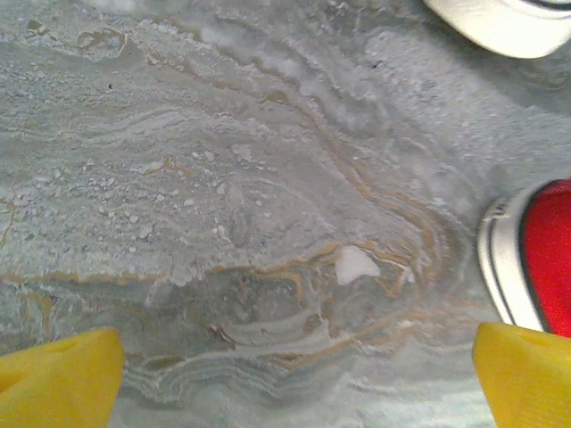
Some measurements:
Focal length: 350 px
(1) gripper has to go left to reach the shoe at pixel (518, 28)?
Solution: no
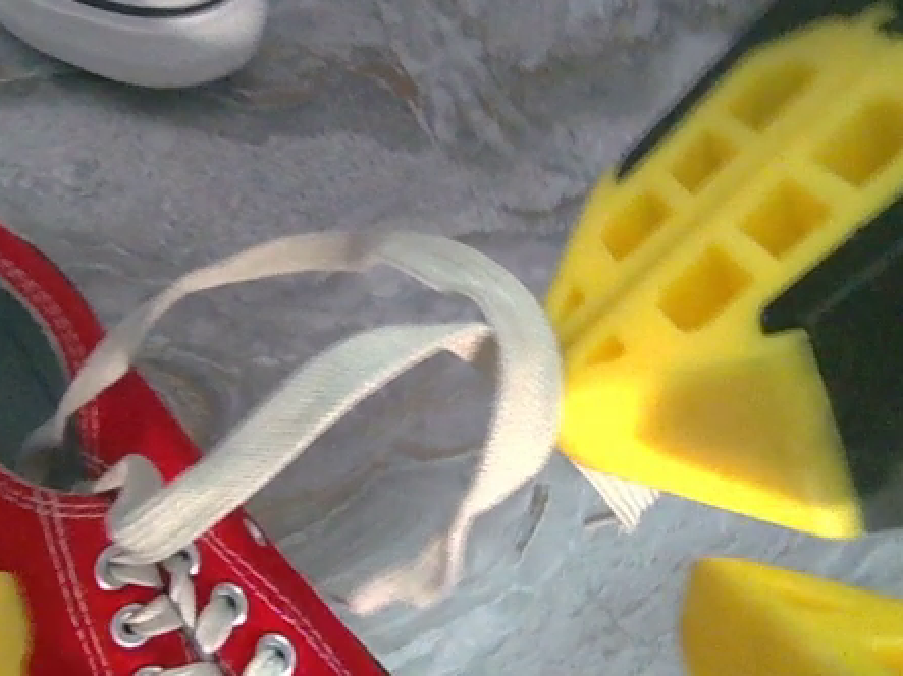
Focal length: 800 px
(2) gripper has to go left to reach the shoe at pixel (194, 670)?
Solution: yes
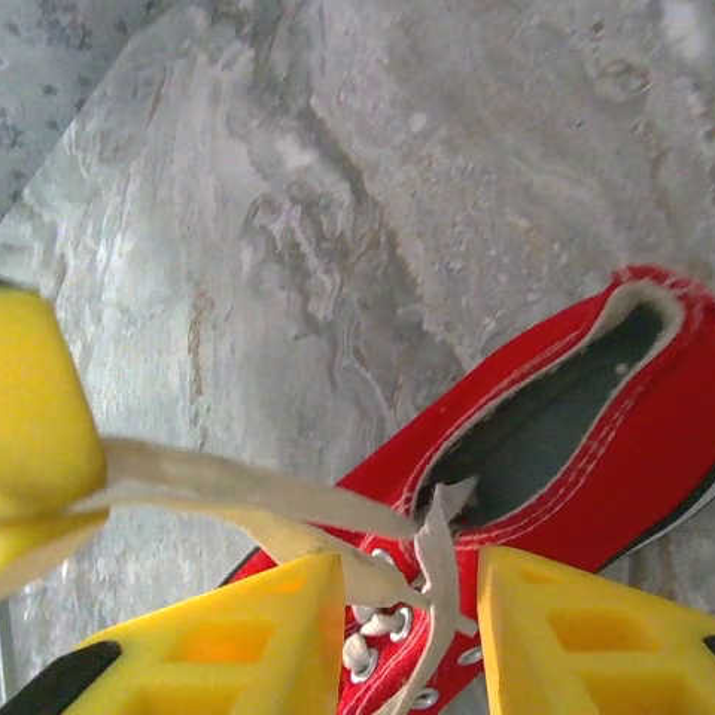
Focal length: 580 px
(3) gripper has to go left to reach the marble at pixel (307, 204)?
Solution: yes
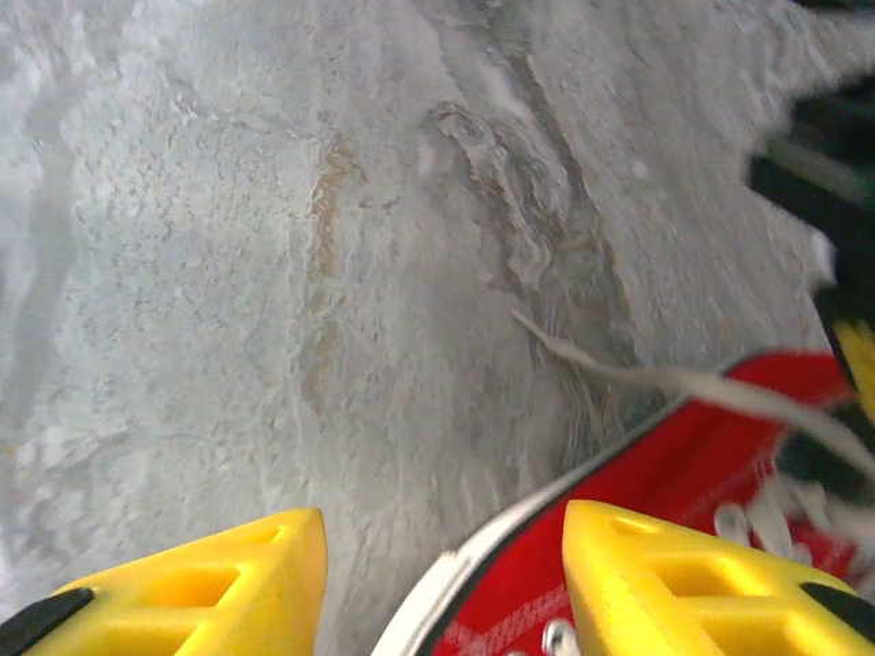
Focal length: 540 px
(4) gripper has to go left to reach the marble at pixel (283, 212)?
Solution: yes
